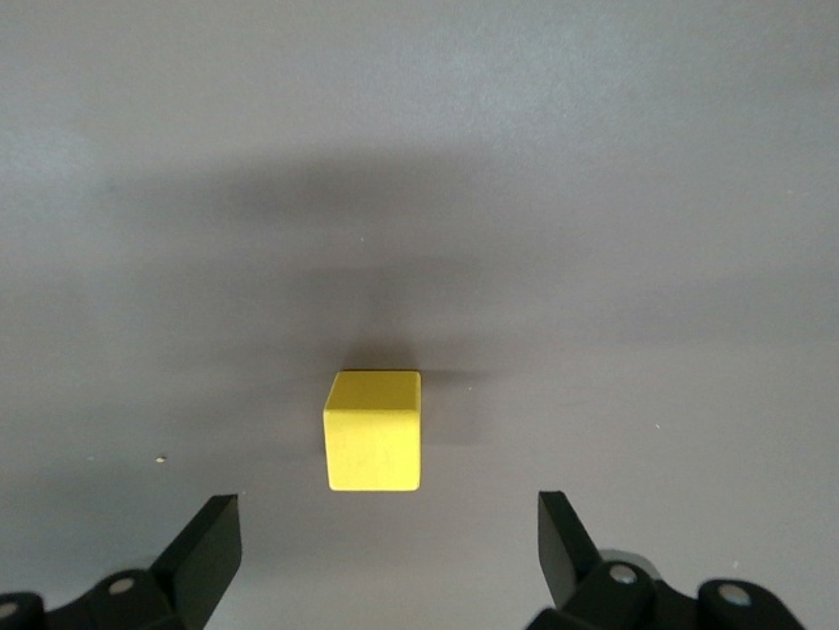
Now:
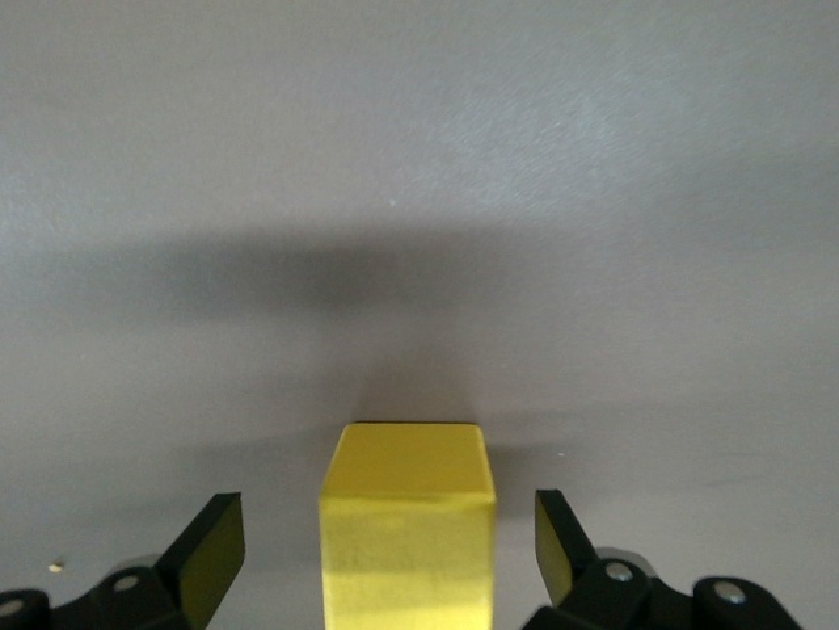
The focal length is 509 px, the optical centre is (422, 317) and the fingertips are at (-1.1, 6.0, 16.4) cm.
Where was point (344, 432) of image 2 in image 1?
[336, 377]
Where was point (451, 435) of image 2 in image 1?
[401, 376]
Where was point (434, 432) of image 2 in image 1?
[391, 375]
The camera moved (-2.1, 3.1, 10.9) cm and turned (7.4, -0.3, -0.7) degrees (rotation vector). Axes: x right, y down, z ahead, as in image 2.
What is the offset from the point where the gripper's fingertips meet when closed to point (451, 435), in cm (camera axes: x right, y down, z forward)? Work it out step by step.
In image 1: (401, 376)
Lens distortion: small
Corrected for the turn = (401, 376) rotated by (-7.4, 0.3, 0.7) degrees = (402, 444)
Shift in x = 402 - 451 = -49 px
Pixels from centre = 402 - 422 = -20 px
Depth = (focal length * move right - pixels from centre * move ahead) / shift = (509 * (-2.1) - (-20) * 10.9) / (-49) = (-1068.9 - (-218)) / (-49) = -850.9 / (-49) = 17.4 cm
Right of the camera = (x - centre x) * depth / focal length = (451 - 422) * 17.4 / 509 = 1.0 cm
Down from the camera = (y - centre y) * depth / focal length = (435 - 317) * 17.4 / 509 = 4.0 cm
From the fingertips = (right, down, depth) - fingertips = (1.0, 4.0, 17.4) - (-1.1, 6.0, 16.4) = (2.1, -2.0, 1.0) cm
Is that point where the fingertips would close? maybe
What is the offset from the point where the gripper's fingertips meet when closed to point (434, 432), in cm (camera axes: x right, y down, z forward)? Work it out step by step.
In image 1: (391, 375)
Lens distortion: small
Corrected for the turn = (391, 375) rotated by (-7.4, 0.3, 0.7) degrees = (392, 443)
Shift in x = 392 - 434 = -42 px
Pixels from centre = 392 - 422 = -30 px
Depth = (focal length * move right - pixels from centre * move ahead) / shift = (509 * (-2.1) - (-30) * 10.9) / (-42) = (-1068.9 - (-327)) / (-42) = -741.9 / (-42) = 17.7 cm
Right of the camera = (x - centre x) * depth / focal length = (434 - 422) * 17.7 / 509 = 0.4 cm
Down from the camera = (y - centre y) * depth / focal length = (432 - 317) * 17.7 / 509 = 4.0 cm
From the fingertips = (right, down, depth) - fingertips = (0.4, 4.0, 17.7) - (-1.1, 6.0, 16.4) = (1.5, -2.0, 1.3) cm
Is that point where the fingertips would close? no
